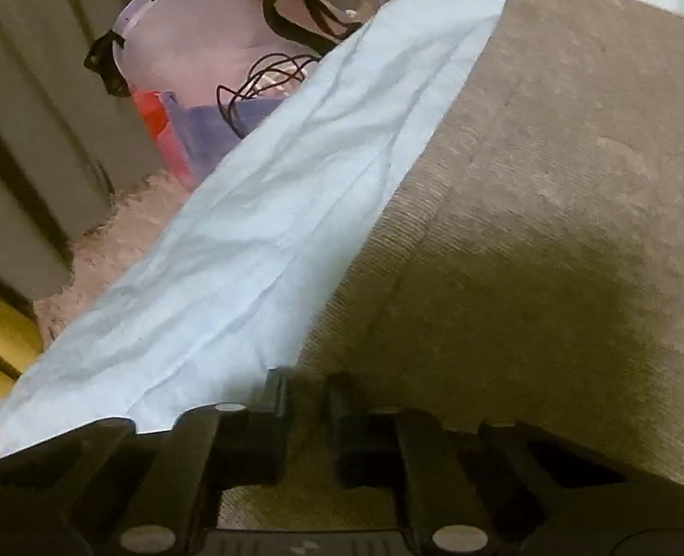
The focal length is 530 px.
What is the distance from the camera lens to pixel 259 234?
0.14 metres

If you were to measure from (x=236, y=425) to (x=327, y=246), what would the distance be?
0.06 metres

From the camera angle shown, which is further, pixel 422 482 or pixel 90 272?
pixel 90 272

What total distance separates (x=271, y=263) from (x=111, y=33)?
0.61 m

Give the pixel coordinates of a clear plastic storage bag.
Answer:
(199, 62)

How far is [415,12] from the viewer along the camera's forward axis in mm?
170

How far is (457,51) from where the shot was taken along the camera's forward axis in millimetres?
150

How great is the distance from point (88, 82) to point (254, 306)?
25.91 inches

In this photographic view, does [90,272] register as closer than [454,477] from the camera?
No

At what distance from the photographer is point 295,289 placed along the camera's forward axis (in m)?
0.13

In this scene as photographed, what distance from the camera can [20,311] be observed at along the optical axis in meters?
0.75

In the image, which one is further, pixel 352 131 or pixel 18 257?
pixel 18 257

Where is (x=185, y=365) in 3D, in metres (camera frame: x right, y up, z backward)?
(-0.040, -0.023, -0.131)

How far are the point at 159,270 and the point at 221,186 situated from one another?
0.04 meters

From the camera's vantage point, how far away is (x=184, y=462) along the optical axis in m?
0.07

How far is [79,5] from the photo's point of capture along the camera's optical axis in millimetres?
560

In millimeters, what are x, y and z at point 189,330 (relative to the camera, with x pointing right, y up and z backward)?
(-40, -14, -136)

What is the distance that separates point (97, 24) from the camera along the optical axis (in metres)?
0.59
